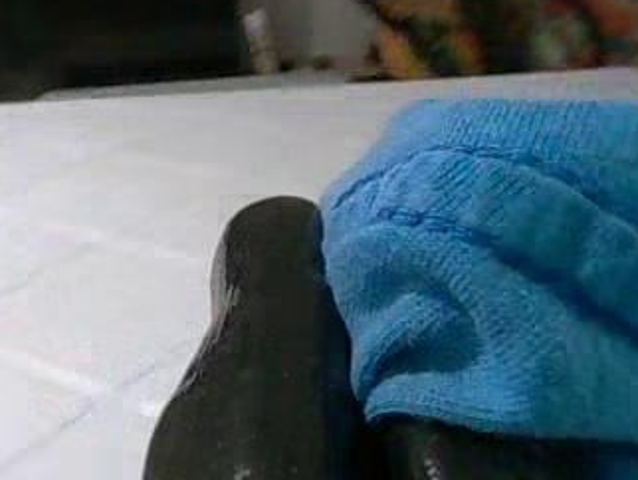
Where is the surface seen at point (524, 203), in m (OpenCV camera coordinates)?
(0.016, -0.003, 0.064)

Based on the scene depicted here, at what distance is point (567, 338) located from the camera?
0.203ft

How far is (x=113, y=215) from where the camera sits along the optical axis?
0.475 meters

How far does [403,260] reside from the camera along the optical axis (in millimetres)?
67

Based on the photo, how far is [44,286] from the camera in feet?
1.298

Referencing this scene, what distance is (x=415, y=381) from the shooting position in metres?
0.063

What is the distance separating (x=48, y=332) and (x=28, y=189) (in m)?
0.185

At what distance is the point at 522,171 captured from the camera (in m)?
0.066

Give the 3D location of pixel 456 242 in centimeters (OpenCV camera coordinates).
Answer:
(1.1, 0.0, 6.6)

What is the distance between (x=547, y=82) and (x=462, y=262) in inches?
29.74

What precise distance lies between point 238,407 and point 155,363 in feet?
0.927

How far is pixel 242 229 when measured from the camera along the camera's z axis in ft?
0.281

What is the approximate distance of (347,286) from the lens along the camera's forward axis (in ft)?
0.231

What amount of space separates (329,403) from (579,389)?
19 millimetres

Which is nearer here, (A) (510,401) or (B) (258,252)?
(A) (510,401)

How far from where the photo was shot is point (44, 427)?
0.299 metres

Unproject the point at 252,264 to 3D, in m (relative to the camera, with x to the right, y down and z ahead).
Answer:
(-0.006, 0.002, 0.077)

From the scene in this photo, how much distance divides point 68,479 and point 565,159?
24.8 centimetres

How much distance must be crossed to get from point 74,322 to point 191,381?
1.026 feet
